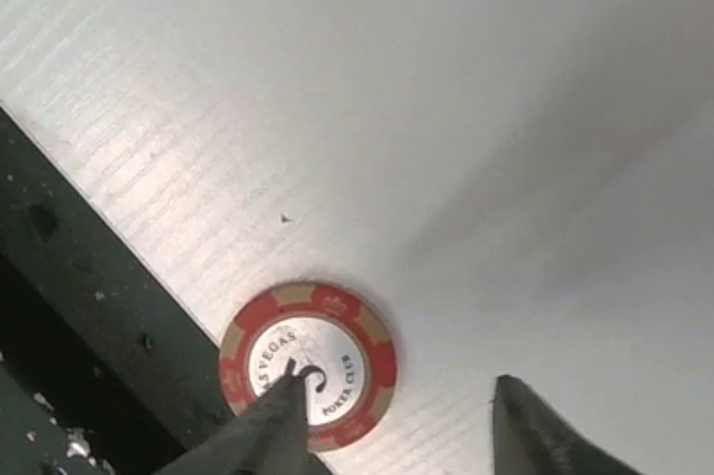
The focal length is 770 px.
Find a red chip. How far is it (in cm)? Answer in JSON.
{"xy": [309, 329], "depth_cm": 17.1}
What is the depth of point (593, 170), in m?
0.16
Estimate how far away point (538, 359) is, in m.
0.17
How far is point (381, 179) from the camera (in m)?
0.16
